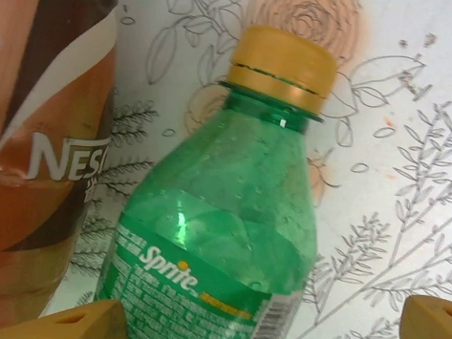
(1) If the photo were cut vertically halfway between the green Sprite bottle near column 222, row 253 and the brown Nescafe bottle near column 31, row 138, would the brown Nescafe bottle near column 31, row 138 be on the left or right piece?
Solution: left
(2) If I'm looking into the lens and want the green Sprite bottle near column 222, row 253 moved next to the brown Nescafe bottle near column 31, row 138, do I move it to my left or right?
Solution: right
